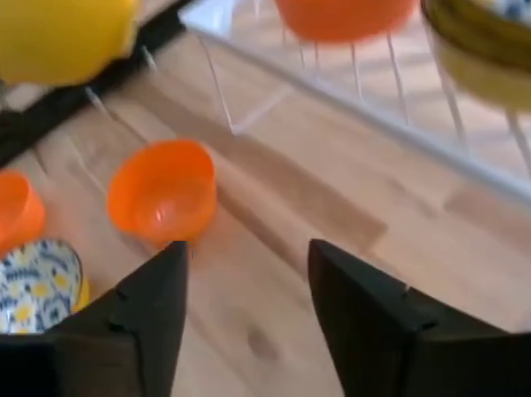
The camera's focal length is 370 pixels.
Input: Robot: what's my move to the top orange bowl @ (333,13) in my own frame, on all axes (centimeters)?
Output: 6.2 centimetres to the right; 7.8 centimetres up; 16.3 centimetres forward
